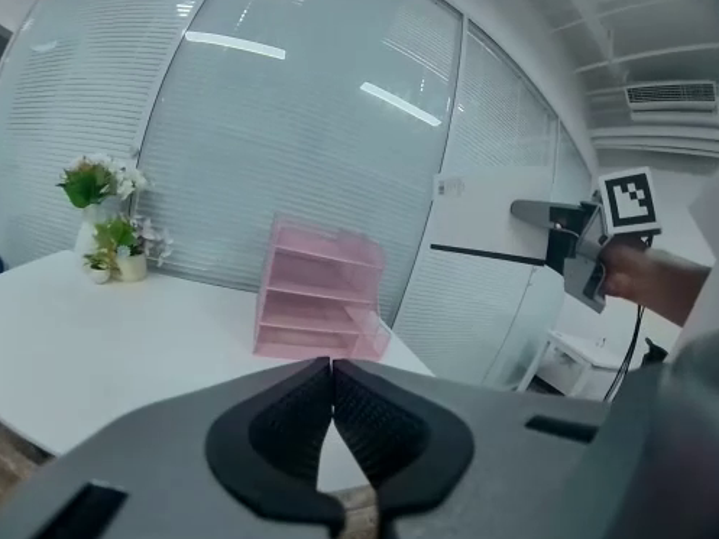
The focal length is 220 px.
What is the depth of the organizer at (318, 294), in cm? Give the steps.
Physical size ≈ 25.3 cm
Edge pixels: (262, 286), (377, 298)
Size in the image = sqrt((377 - 262)^2 + (298 - 286)^2) = 116 px
Depth = focal length * physical size / size in the image = 220 * 25.3 / 116 = 48.0 cm
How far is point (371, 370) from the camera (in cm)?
9.0
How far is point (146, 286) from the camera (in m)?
0.524
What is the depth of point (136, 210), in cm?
58.3
